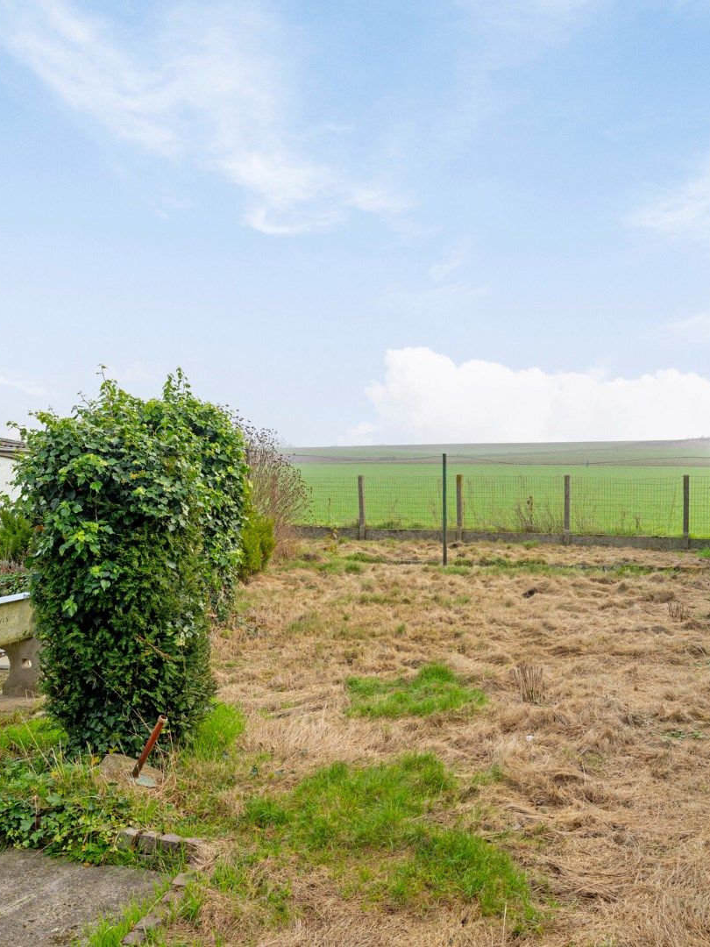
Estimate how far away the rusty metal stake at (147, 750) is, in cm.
405.5
